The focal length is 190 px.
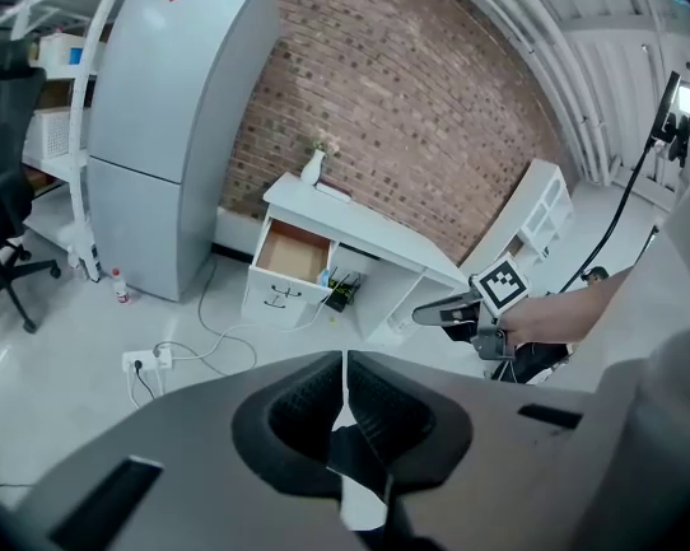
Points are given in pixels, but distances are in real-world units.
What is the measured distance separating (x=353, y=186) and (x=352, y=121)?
455mm

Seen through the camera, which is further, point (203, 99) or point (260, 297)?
point (260, 297)

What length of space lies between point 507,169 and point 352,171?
1.609 meters

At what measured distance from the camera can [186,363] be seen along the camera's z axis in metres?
0.751

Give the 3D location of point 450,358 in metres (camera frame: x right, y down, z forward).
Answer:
(1.088, 0.884, 1.811)

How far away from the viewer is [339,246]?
4.906 ft

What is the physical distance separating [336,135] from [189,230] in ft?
3.468

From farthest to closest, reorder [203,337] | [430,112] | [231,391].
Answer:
1. [430,112]
2. [203,337]
3. [231,391]

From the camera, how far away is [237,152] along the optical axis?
102.3 centimetres

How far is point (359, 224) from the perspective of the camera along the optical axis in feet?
3.275

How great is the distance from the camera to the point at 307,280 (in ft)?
2.882

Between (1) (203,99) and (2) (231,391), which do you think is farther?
(1) (203,99)

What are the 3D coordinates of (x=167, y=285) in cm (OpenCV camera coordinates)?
(-94.3, 7.4, 81.8)

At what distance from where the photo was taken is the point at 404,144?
117.7 cm

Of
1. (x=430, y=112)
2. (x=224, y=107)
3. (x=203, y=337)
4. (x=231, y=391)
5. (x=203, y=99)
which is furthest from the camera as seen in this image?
(x=430, y=112)

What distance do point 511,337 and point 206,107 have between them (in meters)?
1.069

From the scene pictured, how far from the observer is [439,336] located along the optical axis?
203.3 cm

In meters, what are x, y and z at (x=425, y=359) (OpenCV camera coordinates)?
(0.734, 0.781, 1.637)

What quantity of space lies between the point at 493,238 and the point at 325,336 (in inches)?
74.36

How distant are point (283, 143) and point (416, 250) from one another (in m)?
1.122

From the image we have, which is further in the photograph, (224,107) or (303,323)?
(303,323)

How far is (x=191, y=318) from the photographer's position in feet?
3.024

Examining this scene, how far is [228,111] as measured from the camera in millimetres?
638
